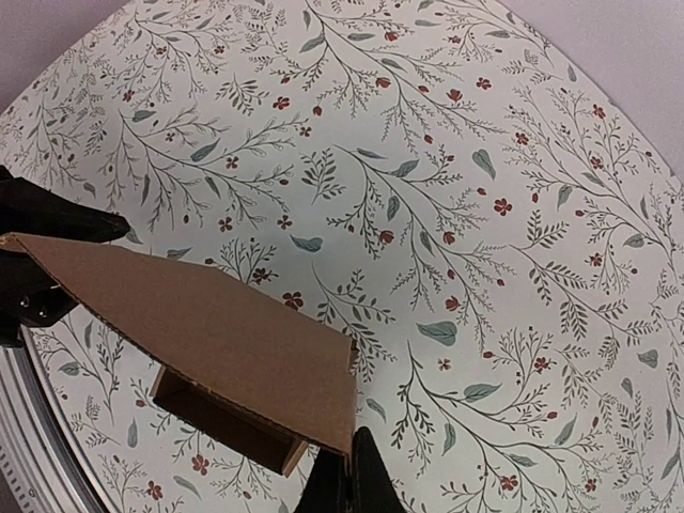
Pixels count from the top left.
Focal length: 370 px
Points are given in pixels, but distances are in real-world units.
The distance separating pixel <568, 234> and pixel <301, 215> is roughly 25 cm.
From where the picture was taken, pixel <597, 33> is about 29 cm away.
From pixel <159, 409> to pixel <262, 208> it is 21 cm.
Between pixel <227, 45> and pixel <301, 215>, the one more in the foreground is pixel <301, 215>.
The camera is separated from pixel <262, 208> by 32 cm.
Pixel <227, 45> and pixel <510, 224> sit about 37 cm from each other.
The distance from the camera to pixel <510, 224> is 30 cm.
